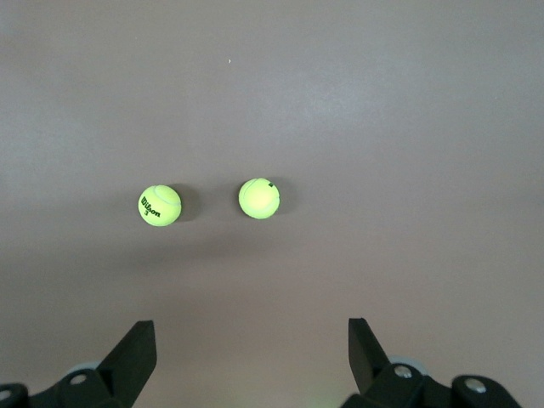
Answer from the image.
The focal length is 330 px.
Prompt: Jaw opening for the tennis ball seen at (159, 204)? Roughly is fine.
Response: 7 cm

